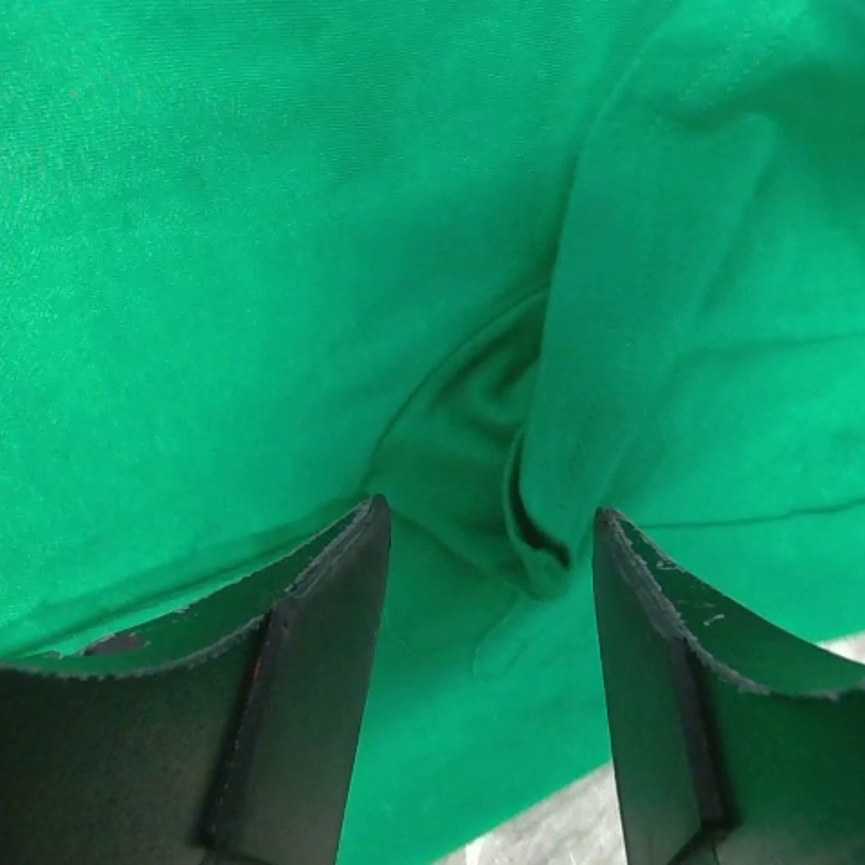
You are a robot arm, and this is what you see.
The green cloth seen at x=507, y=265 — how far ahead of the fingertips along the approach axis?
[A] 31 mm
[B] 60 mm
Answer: B
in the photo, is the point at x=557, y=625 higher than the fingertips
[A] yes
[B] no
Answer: B
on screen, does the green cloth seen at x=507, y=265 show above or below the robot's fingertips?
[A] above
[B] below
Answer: A
